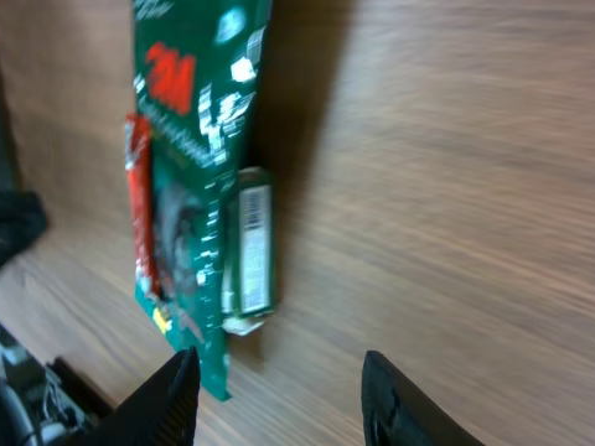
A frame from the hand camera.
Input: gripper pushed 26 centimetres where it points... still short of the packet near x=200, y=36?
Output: No
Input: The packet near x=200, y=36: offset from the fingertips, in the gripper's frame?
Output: Left: 4.1 centimetres; up: 7.2 centimetres; forward: 15.0 centimetres
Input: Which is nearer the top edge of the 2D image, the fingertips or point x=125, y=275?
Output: Point x=125, y=275
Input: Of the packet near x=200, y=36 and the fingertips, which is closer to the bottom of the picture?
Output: The fingertips
